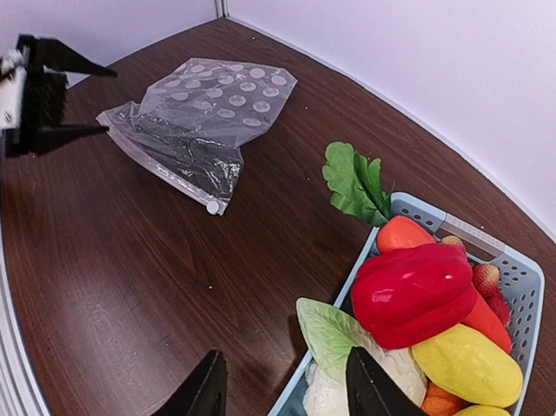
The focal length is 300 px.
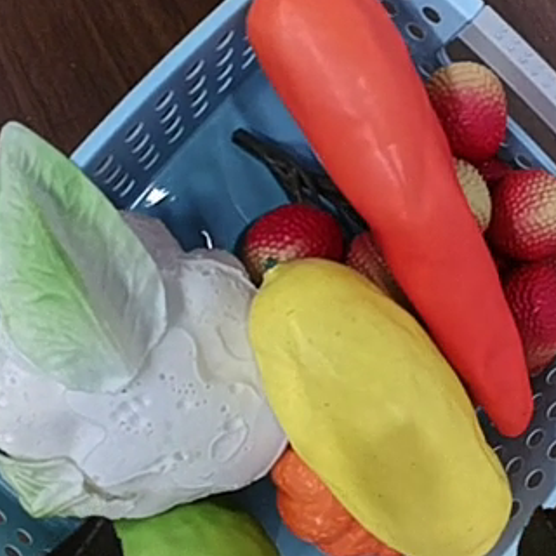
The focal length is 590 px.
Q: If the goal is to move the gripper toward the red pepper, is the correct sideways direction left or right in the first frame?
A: right
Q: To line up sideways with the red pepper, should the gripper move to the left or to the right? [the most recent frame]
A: right
